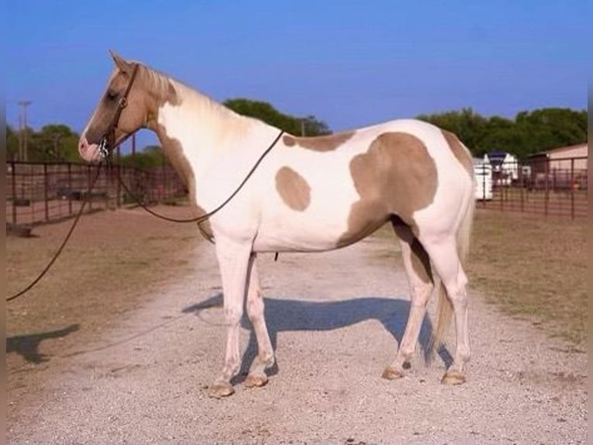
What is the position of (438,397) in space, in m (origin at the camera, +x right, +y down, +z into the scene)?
(0.94, 1.16, 5.25)

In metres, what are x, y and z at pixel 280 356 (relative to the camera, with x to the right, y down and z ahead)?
(-0.14, 1.11, 6.55)

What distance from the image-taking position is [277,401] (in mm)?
5281

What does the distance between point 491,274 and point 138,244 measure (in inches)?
349

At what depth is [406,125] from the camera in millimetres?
5718

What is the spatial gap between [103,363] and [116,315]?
7.91 ft

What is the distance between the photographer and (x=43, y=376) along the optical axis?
241 inches

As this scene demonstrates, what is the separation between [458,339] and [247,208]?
1789 mm

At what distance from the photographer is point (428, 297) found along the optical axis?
6.19 meters

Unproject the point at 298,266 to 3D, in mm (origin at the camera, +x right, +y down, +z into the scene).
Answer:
(25, 718, 12922)

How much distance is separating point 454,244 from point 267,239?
1.34 m

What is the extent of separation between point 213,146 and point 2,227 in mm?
1613

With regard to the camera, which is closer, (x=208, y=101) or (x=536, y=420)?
(x=536, y=420)

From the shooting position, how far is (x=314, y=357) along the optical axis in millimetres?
6430

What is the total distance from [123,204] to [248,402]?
29376 mm

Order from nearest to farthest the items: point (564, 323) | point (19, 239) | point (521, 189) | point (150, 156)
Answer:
1. point (564, 323)
2. point (19, 239)
3. point (521, 189)
4. point (150, 156)

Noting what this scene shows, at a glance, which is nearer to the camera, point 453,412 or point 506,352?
point 453,412

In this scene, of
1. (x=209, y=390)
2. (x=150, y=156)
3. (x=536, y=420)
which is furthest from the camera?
(x=150, y=156)

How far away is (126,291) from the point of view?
418 inches

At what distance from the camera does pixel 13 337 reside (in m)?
7.72

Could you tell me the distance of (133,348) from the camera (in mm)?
7009

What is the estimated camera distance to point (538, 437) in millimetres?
4382

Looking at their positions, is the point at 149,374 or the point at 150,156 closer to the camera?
the point at 149,374
